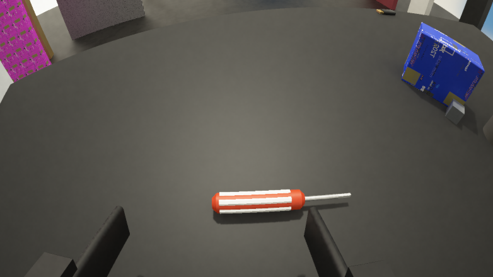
- fingertips to the block at (455, 111) along approach axis: 10.3 cm.
- depth of the screwdriver at (265, 201): 15.0 cm.
- the block at (455, 111) L-R distance from jaws: Right 26.6 cm.
- pixel (294, 68) distance (gripper tips): 20.6 cm.
